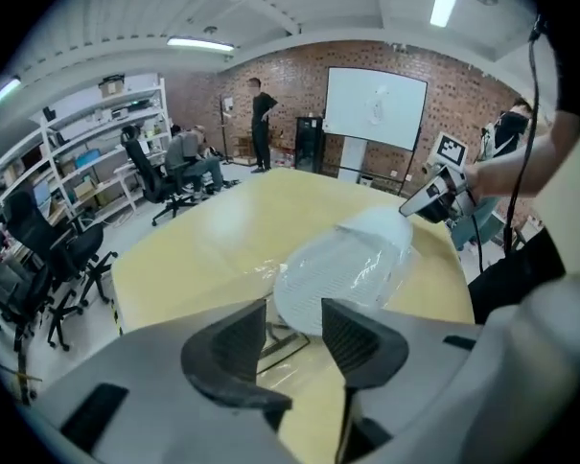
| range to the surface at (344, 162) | 2.09m |
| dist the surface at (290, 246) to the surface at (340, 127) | 2.04m |
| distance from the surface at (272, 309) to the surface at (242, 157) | 3.79m |
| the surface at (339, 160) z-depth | 2.38m |
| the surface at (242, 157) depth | 3.22m |
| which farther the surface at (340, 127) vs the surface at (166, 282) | the surface at (340, 127) |
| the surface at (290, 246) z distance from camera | 0.23m |
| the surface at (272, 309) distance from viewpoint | 0.16m |
